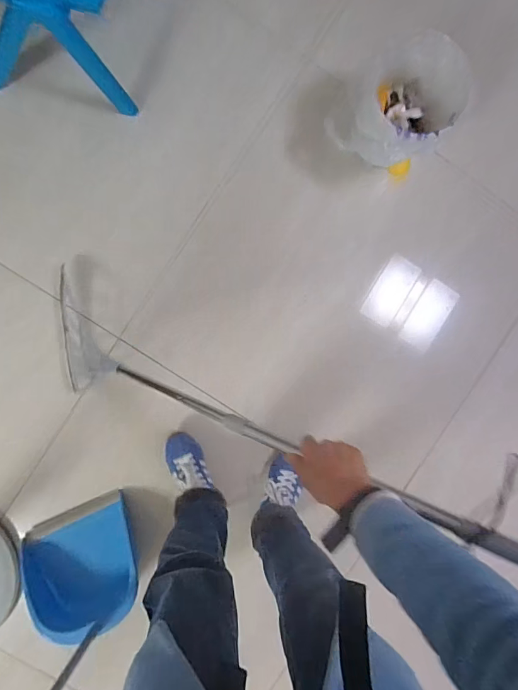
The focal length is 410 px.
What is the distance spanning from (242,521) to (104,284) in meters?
0.65

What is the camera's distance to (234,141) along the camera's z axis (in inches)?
38.29

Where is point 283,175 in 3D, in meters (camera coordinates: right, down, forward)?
(0.056, -0.394, 0.952)

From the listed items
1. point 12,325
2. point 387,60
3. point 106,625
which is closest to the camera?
point 387,60

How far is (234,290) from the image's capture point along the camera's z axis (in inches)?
39.19

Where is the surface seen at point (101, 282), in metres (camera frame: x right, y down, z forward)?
(-0.365, -0.146, 0.951)

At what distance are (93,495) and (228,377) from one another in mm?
445

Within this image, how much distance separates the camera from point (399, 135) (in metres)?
0.77

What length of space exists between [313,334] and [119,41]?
79.1 cm

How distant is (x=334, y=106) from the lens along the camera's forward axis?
2.957ft

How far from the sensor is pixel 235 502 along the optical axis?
1010 millimetres

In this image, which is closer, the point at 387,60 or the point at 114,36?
the point at 387,60

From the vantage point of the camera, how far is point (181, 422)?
3.363 feet

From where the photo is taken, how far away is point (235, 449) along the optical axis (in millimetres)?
1037

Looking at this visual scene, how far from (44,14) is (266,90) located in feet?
1.50

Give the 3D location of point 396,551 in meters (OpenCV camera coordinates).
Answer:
(0.124, 0.188, 0.371)

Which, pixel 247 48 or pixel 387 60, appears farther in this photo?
pixel 247 48

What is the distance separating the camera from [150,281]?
38.62 inches

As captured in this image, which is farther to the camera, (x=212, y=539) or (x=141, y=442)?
(x=141, y=442)

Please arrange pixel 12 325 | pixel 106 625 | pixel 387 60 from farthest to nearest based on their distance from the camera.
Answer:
pixel 12 325, pixel 106 625, pixel 387 60

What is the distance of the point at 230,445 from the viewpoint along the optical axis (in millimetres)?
1039

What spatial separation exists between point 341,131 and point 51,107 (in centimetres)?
70.0

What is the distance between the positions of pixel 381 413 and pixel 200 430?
458 mm
